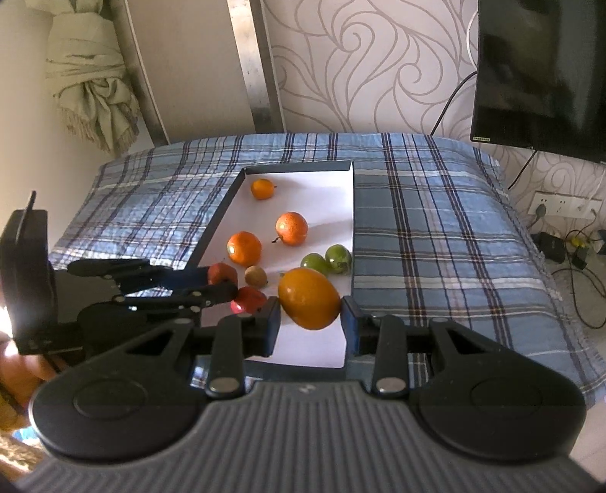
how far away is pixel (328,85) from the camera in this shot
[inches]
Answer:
23.3 in
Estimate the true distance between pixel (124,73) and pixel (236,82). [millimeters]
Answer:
338 mm
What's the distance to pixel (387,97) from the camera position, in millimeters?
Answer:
582 mm
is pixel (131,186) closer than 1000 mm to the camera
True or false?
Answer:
true
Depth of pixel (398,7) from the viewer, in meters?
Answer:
0.416 m
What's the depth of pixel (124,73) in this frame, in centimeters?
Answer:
54.6 cm
